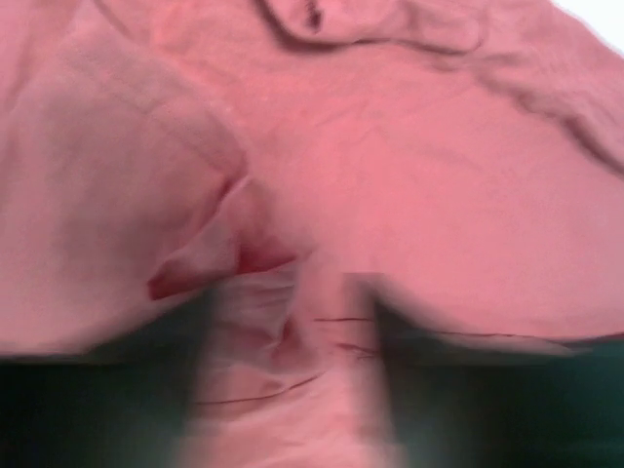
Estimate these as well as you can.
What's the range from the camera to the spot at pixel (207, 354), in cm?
It's 13.3 cm away.
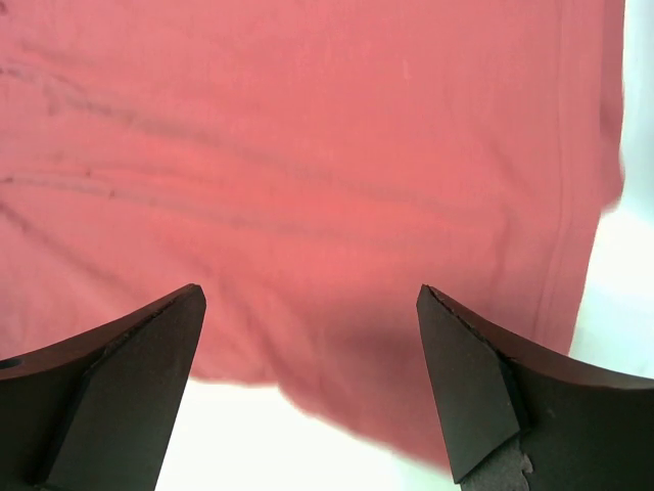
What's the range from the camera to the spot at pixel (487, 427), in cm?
It's 8.7 cm away.
